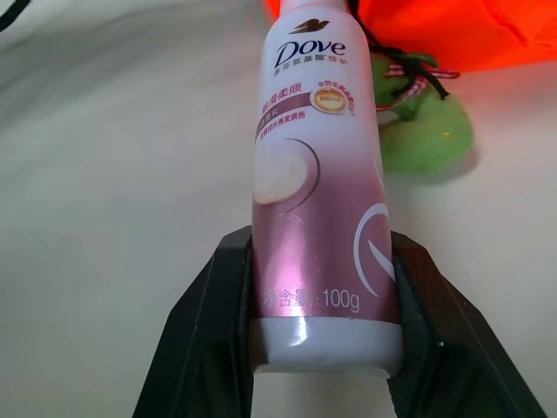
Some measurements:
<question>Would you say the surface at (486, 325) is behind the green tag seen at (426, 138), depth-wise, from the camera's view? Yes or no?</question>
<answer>no</answer>
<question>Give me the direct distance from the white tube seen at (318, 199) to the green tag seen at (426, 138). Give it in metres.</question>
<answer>0.090 m</answer>
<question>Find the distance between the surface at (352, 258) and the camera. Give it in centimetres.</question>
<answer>6.8 cm</answer>
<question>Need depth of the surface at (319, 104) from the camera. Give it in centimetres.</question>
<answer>8.7 cm</answer>
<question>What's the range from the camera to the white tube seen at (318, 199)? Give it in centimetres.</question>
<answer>7.3 cm</answer>
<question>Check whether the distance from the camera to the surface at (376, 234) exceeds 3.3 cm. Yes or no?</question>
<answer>yes</answer>
